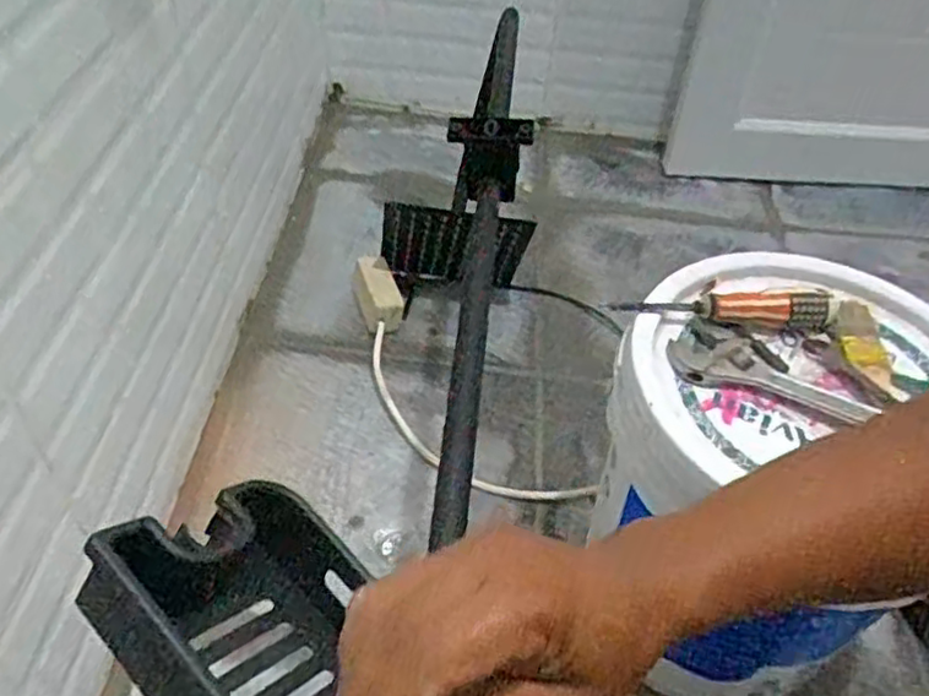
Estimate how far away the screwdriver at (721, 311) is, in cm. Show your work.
Edge pixels: (607, 305), (834, 314)
Real size across the view ≈ 18.7 cm
Apparent size = √((834 - 607)² + (314 - 305)²) = 227 px
Focal length ≈ 800 px
Distance from the camera = focal length · real size / apparent size = 800 · 18.7 / 227 = 65.9 cm
